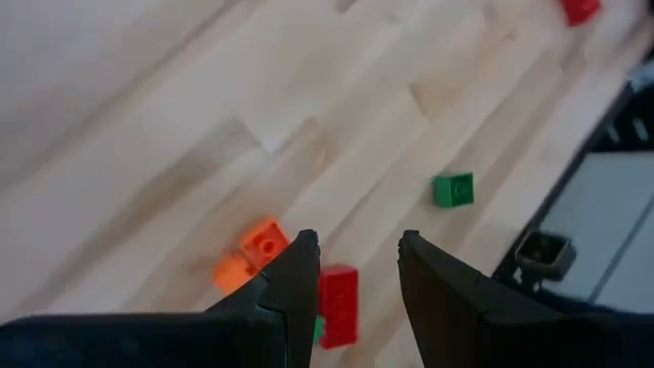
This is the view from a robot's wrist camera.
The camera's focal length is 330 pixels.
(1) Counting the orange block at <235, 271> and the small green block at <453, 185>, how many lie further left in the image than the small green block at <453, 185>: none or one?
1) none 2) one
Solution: 2
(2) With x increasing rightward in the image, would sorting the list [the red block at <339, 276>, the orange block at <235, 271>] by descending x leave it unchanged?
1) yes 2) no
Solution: 1
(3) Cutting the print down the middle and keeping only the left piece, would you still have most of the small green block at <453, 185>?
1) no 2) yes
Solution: 1
